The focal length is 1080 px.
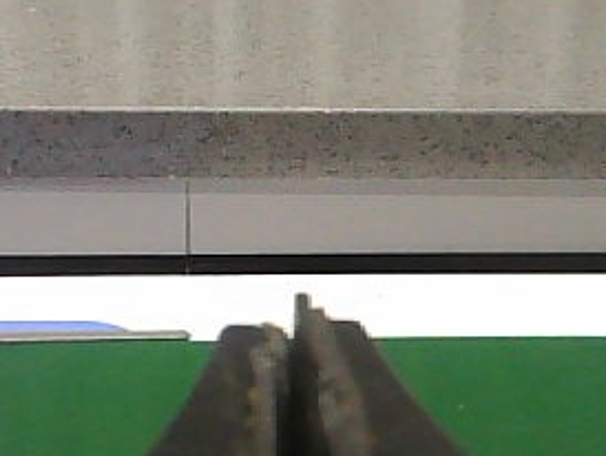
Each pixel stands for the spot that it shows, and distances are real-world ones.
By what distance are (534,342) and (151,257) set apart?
259 mm

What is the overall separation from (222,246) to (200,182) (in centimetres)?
4.2

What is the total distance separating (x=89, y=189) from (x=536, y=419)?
0.970 feet

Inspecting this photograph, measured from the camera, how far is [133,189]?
0.571 metres

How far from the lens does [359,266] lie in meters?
0.602

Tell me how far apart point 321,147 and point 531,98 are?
11.5 cm

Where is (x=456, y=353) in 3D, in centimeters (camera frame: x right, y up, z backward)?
(5.4, -4.4, -38.9)

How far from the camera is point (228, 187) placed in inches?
22.54

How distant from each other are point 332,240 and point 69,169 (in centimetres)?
14.6

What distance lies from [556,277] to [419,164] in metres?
0.099

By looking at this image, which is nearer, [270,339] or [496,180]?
[270,339]

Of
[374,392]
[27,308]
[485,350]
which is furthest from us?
[27,308]

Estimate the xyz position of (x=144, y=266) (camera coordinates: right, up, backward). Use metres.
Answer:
(-0.087, -0.021, -0.597)

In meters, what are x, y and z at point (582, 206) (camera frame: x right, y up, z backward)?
(0.150, 0.012, -0.588)

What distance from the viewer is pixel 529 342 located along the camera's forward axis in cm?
39.6

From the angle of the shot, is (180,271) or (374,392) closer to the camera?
(374,392)

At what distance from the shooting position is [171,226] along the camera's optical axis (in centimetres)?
58.5

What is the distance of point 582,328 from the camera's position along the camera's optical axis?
1.784 feet

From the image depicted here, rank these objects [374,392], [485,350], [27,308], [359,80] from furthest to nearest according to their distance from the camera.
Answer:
[359,80]
[27,308]
[485,350]
[374,392]

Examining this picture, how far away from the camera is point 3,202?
572 millimetres

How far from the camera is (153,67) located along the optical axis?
614 mm

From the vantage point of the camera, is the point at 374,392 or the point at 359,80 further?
the point at 359,80

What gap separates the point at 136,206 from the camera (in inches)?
22.73
